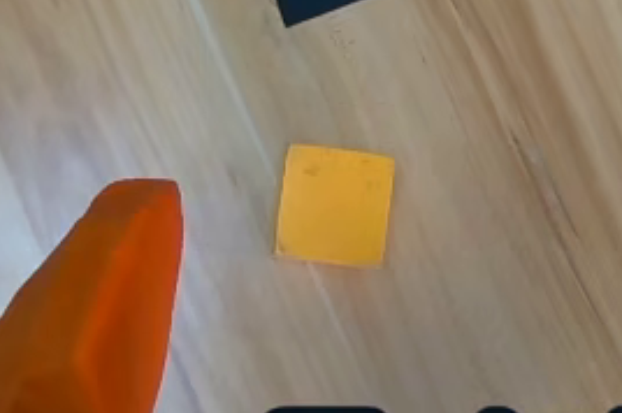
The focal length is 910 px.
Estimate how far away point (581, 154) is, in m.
0.379
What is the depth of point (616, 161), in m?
0.381
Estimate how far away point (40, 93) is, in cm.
34.8
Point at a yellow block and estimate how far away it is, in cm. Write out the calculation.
Position in the image: (335, 191)
Edge pixels: (327, 261), (341, 150)
Size in the image = sqrt((341 - 327)^2 + (261 - 150)^2) = 112 px
Real size ≈ 3.9 cm
Distance = focal length * real size / size in the image = 910 * 3.9 / 112 = 31.7 cm
